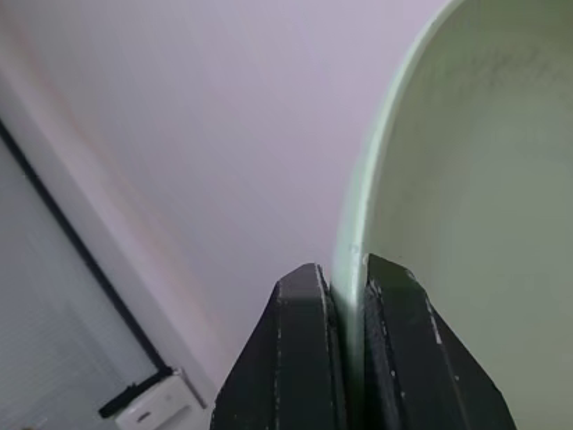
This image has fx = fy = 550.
- distant one of point (431, 270), point (391, 284): point (431, 270)
- sensor-to-point (264, 336) distance: 2.8 in
- Euclidean distance point (362, 276) to point (264, 336): 0.7 in
- more distant of point (362, 276) / point (548, 306): point (548, 306)
- Distance (point (360, 383), point (391, 284)): 0.6 in
